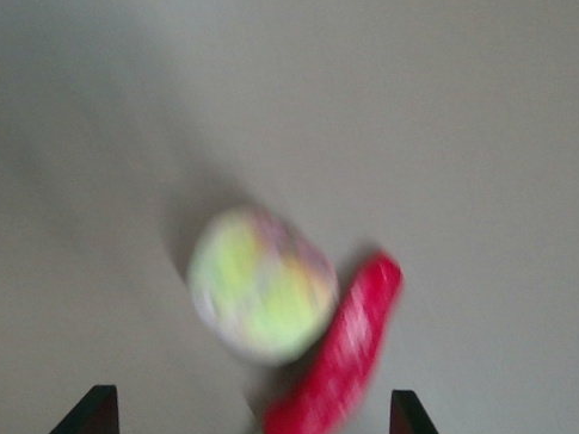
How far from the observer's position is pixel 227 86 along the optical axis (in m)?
0.267

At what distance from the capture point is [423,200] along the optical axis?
0.286m

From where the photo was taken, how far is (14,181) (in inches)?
10.03

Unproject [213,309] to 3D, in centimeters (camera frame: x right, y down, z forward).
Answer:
(-3.8, 4.6, 22.5)

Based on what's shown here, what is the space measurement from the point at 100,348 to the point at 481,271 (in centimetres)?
23.8

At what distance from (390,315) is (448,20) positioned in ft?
0.594

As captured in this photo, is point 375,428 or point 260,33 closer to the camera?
point 260,33

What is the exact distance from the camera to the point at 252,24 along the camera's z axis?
0.877ft

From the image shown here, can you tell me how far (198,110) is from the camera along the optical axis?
0.266 m

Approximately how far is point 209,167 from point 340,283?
10.4 centimetres

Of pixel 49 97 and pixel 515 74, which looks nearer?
pixel 49 97

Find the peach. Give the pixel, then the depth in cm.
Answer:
(260, 284), 22.2 cm

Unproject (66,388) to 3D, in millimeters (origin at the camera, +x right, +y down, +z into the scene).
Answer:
(-131, 101, 264)

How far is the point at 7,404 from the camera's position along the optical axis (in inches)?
10.25

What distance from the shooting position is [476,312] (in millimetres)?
294

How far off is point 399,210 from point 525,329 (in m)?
0.118

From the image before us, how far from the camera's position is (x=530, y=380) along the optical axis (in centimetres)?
30.2
